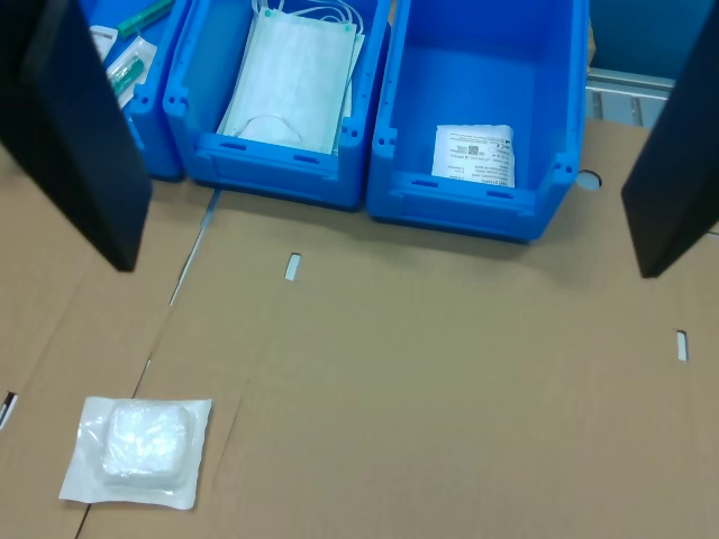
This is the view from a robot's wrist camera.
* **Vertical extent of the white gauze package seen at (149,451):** 0.028 m
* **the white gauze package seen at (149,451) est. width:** 0.084 m
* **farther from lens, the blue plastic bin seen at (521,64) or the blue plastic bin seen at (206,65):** the blue plastic bin seen at (521,64)
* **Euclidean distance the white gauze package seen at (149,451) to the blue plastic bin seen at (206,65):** 0.309 m
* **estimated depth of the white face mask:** 0.637 m
